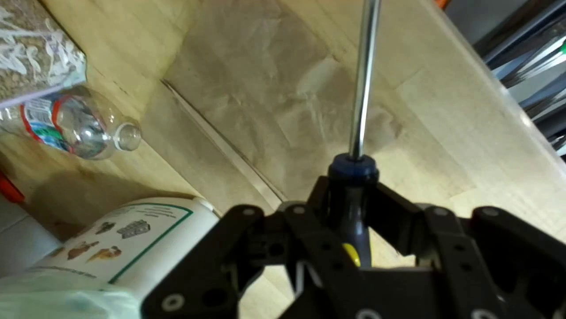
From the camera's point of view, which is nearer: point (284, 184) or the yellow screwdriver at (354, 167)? yellow screwdriver at (354, 167)
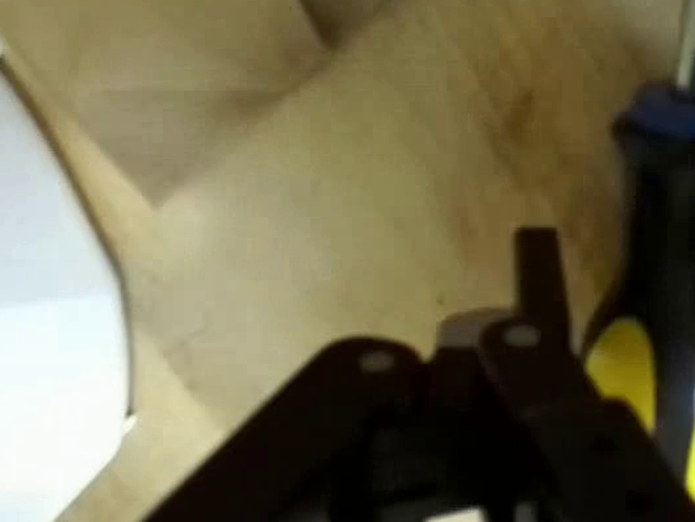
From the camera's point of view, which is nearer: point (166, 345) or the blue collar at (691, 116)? blue collar at (691, 116)
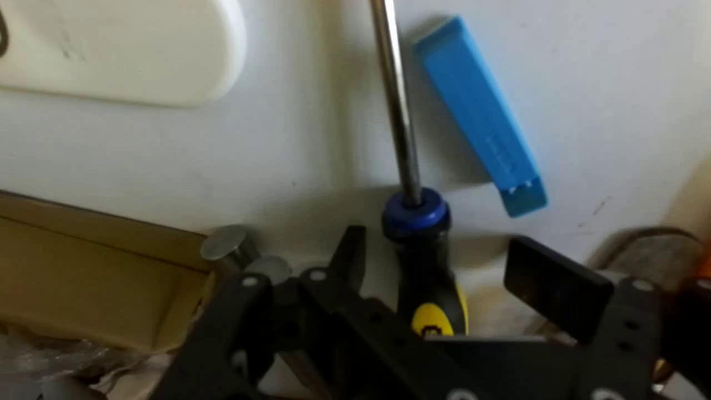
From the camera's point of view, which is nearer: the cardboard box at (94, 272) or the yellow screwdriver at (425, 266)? yellow screwdriver
